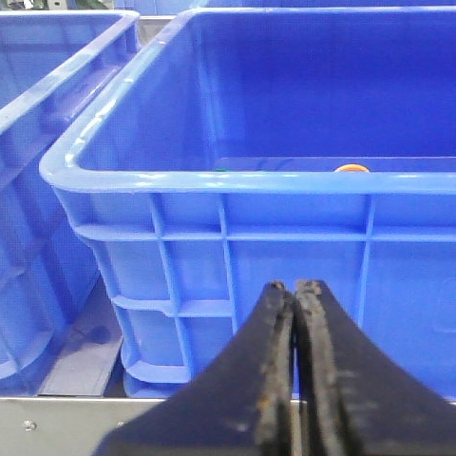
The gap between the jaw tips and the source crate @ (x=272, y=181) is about 8.9cm.
